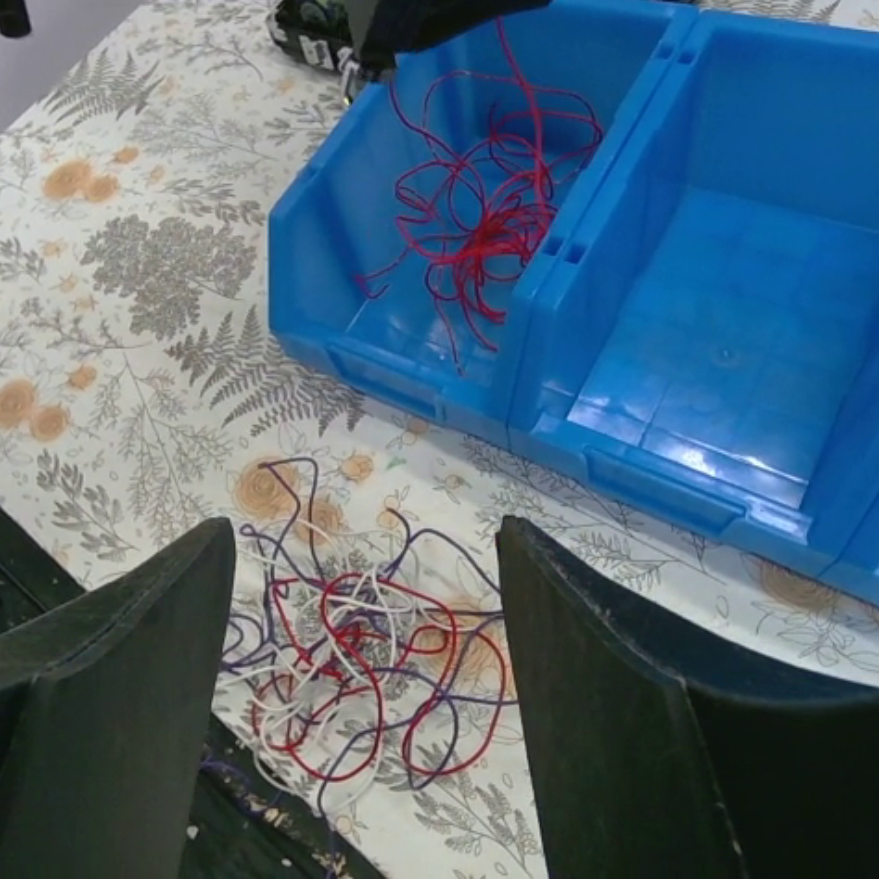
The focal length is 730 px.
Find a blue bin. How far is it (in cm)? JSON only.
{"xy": [748, 312], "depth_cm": 41.6}
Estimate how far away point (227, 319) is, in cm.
50.6
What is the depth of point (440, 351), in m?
0.45
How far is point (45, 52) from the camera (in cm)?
72.2
